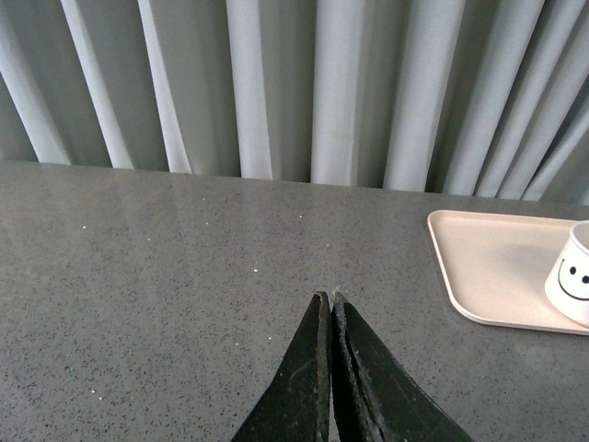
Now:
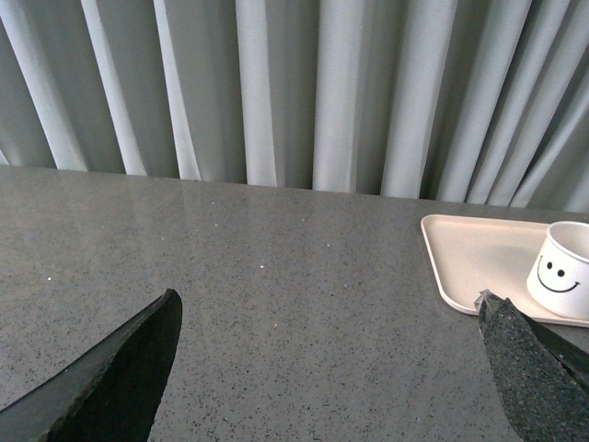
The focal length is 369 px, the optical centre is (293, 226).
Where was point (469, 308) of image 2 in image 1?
[482, 318]
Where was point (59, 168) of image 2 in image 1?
[41, 161]
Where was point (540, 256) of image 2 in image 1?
[562, 259]
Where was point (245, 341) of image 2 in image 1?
[236, 357]
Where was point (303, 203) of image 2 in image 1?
[300, 198]
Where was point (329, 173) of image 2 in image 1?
[329, 164]
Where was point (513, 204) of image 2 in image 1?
[526, 198]
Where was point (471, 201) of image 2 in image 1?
[481, 194]
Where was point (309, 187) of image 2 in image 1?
[307, 179]
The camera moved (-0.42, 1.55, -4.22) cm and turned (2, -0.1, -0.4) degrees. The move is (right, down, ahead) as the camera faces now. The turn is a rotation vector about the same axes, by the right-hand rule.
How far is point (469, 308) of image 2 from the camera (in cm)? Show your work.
Same point in image 1: (482, 318)
Lens distortion: small
Corrected for the turn = (482, 318) rotated by (-2, 0.1, 0.4) degrees = (484, 333)
Shift in y = 333 - 308 = 25 px
Pixels from centre = 333 - 226 = 107 px
Depth = (focal length * move down - pixels from centre * move ahead) / shift = (369 * 1.55 - 107 * (-4.22)) / 25 = (571.95 - (-451.54)) / 25 = 1023.49 / 25 = 40.9 cm
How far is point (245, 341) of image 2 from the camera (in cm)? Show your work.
Same point in image 1: (236, 357)
Lens distortion: small
Corrected for the turn = (236, 357) rotated by (-2, 0.1, 0.4) degrees = (235, 371)
Shift in y = 371 - 341 = 30 px
Pixels from centre = 371 - 226 = 145 px
Depth = (focal length * move down - pixels from centre * move ahead) / shift = (369 * 1.55 - 145 * (-4.22)) / 30 = (571.95 - (-611.9)) / 30 = 1183.85 / 30 = 39.5 cm
